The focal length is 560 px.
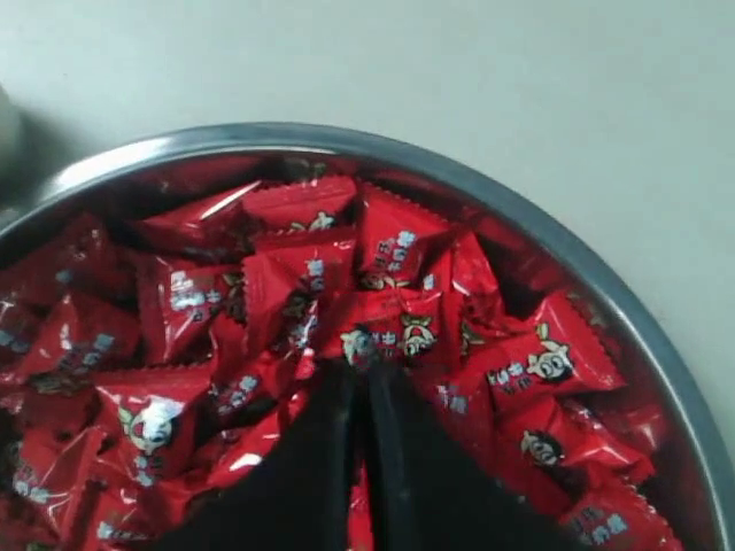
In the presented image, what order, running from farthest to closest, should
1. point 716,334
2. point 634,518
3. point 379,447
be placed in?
point 716,334, point 634,518, point 379,447

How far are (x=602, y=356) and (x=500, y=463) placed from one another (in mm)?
41

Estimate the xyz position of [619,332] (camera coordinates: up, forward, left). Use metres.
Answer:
(-0.021, 0.150, -0.067)

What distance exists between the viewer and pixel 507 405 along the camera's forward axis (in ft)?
0.54

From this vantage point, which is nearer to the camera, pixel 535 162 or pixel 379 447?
pixel 379 447

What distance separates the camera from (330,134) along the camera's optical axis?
15.4 cm

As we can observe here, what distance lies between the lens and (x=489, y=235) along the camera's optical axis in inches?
6.39

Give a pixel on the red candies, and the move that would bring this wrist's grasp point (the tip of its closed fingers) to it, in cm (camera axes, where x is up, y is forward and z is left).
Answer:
(300, 277), offset (2.5, 3.6, 1.8)

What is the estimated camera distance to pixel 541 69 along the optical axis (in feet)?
0.65

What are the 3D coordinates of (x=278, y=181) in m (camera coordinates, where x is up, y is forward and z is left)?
(0.019, 0.158, 0.024)

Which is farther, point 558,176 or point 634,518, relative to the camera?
point 558,176

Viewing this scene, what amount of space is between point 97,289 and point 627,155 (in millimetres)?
172

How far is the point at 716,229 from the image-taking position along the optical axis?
19.1 centimetres

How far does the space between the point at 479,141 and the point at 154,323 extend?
11.9 cm

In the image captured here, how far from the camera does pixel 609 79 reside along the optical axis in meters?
0.20

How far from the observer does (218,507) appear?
67 mm

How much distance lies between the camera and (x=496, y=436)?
0.16 metres
